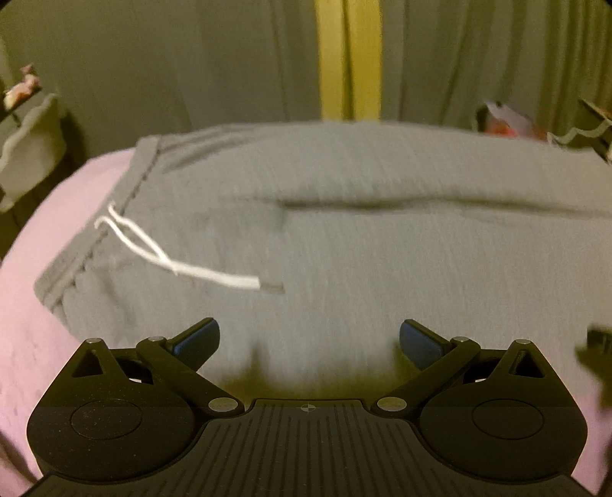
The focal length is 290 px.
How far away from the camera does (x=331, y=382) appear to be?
0.191m

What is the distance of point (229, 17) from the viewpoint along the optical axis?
0.816 m

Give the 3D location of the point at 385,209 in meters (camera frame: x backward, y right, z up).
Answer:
(-0.292, 0.078, 0.047)

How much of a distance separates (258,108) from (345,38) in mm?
487

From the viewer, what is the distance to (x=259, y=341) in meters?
0.216

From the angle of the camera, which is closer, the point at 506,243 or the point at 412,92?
the point at 506,243

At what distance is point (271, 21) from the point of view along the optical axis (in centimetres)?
83.9

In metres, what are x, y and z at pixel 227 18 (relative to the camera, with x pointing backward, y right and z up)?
(-0.816, -0.327, 0.930)

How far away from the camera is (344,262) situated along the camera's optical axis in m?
0.260

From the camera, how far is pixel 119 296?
0.788 ft

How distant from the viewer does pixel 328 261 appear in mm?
264

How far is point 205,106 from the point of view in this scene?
1110 millimetres

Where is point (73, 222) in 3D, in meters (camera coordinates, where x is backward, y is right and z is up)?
(-0.347, -0.381, 0.051)

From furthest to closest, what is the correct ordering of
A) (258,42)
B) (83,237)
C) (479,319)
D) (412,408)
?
(258,42), (83,237), (479,319), (412,408)

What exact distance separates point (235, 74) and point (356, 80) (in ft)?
1.665

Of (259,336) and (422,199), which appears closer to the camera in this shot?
(259,336)

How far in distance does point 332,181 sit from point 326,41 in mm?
951

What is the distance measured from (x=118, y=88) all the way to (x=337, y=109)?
1048mm

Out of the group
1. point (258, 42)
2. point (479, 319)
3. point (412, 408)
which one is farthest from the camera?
point (258, 42)

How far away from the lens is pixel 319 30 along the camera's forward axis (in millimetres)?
860

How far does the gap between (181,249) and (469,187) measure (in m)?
0.322

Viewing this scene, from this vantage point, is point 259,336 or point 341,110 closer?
point 259,336

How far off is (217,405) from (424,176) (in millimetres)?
308
